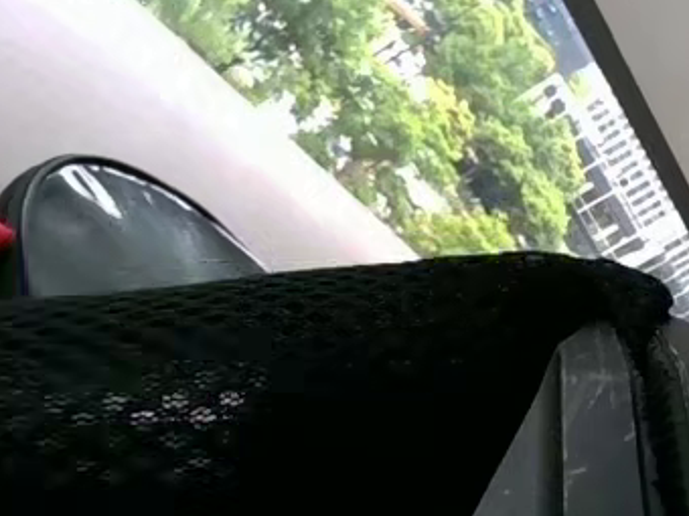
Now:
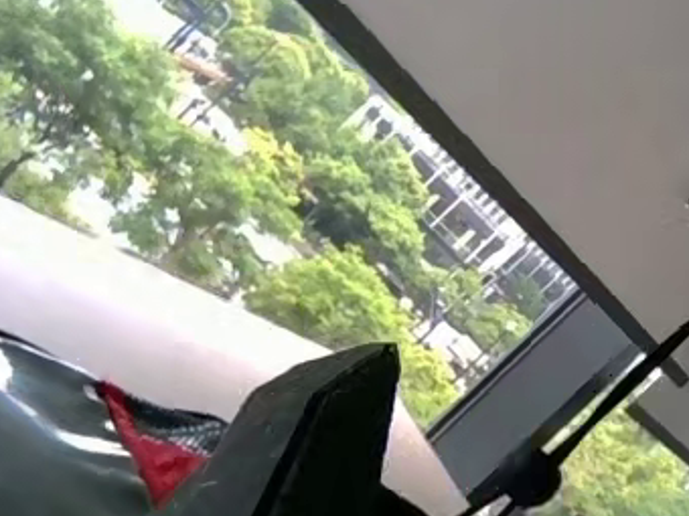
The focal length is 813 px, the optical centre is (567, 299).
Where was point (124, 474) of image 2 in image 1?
hidden
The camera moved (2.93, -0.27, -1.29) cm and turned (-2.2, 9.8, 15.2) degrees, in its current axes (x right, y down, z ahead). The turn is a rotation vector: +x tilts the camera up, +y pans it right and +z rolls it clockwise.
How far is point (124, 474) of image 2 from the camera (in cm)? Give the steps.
Same point in image 1: hidden, so can't triangulate
Depth ≈ 37.9 cm
